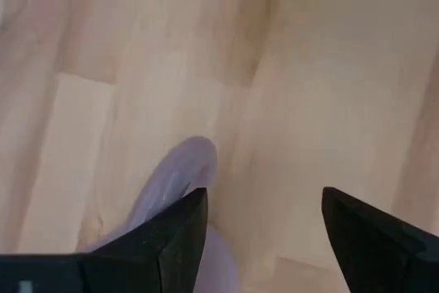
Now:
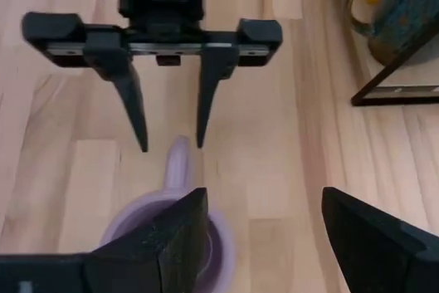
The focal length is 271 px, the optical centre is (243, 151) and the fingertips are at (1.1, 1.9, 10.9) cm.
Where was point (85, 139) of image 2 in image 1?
[72, 73]
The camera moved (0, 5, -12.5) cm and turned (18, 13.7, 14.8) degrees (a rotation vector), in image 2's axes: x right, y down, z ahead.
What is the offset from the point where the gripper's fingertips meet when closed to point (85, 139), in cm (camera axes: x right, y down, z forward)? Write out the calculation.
Match in image 1: (72, 73)
Lens distortion: small
Corrected for the turn = (72, 73) rotated by (-18, -13.7, -14.8) degrees = (-39, 217)
Disparity in x = -39 - 85 = -124 px
Pixels from centre = -39 - 243 = -282 px
Depth = (focal length * move right - pixels from centre * move ahead) / disparity = (271 * 0 - (-282) * (-12.5)) / (-124) = (0 - 3525) / (-124) = -3525 / (-124) = 28.4 cm
Right of the camera = (x - centre x) * depth / focal length = (85 - 243) * 28.4 / 271 = -16.6 cm
Down from the camera = (y - centre y) * depth / focal length = (139 - 151) * 28.4 / 271 = -1.3 cm
Offset = (right, down, depth) - fingertips = (-16.6, -1.3, 28.4) - (1.1, 1.9, 10.9) = (-17.7, -3.2, 17.5) cm
Between the fingers? no
